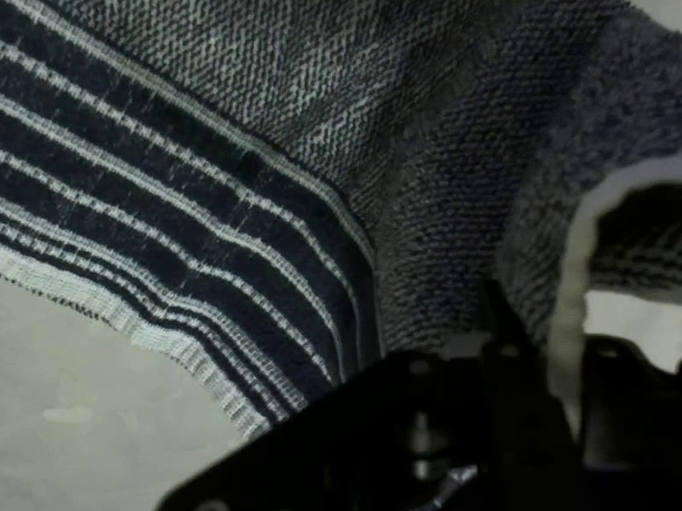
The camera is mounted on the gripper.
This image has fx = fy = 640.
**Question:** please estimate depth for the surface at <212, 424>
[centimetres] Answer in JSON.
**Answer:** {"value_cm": 36.2}

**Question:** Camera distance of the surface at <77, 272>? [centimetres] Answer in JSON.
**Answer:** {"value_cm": 30.9}

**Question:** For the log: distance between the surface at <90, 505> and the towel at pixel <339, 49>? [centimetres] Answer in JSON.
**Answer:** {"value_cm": 28.9}

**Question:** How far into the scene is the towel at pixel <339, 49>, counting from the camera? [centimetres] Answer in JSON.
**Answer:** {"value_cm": 26.7}

